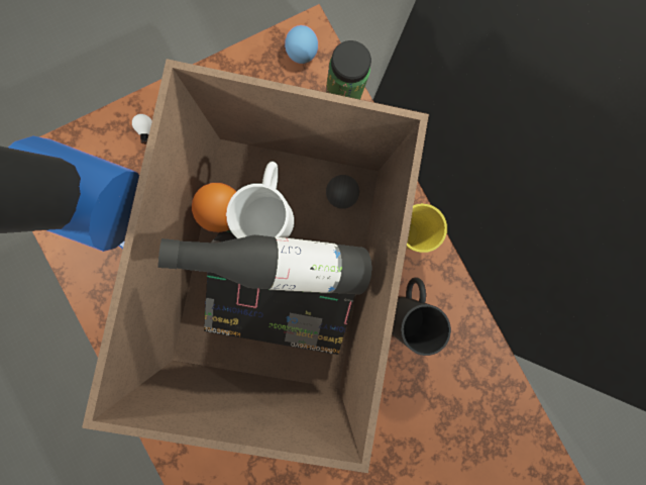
For the cup seen at (426,228) versus the mug seen at (260,209), the deeper object is the cup.
For the bottle seen at (275,263) versus the bulb seen at (142,126), the deeper object is the bulb.
For the surface at (314,54) versus the surface at (248,189), the deeper object is the surface at (314,54).
